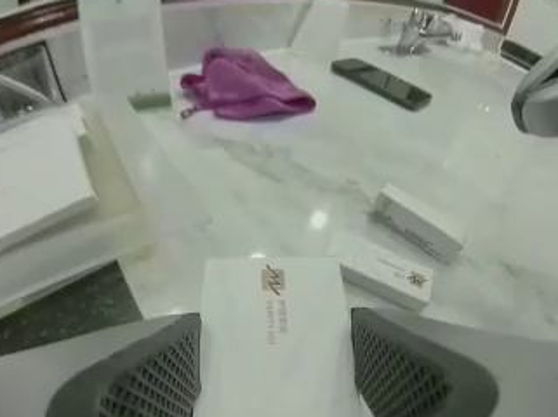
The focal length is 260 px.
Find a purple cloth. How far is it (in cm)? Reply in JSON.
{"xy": [239, 86], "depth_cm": 29.5}
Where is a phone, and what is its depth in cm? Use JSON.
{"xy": [367, 75], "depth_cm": 40.6}
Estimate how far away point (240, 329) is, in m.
0.104
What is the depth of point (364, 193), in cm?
22.4
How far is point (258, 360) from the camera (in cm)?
9.8
